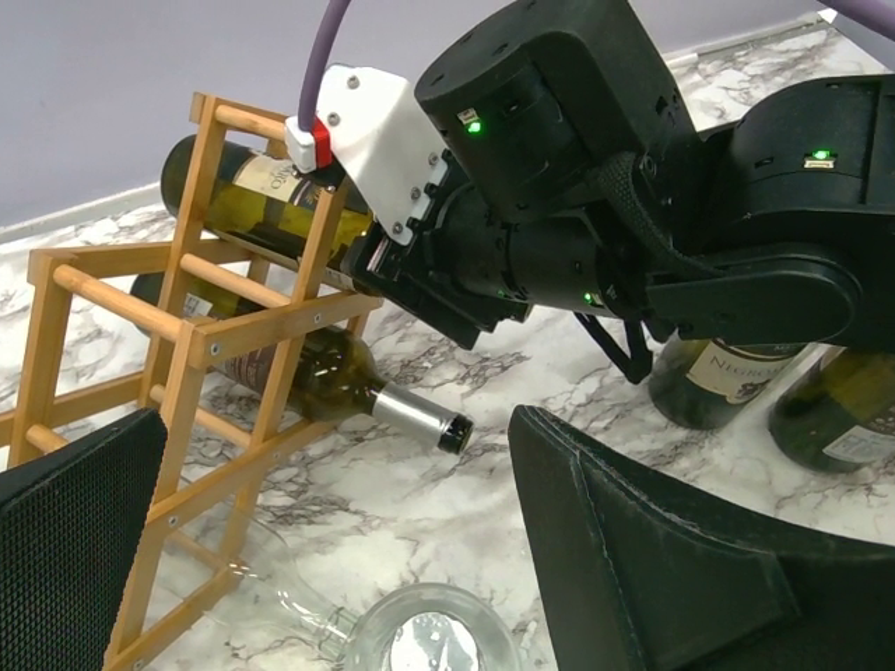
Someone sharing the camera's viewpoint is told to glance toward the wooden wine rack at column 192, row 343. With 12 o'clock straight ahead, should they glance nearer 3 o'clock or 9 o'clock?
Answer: 9 o'clock.
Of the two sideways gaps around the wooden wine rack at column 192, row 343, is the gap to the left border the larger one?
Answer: No.
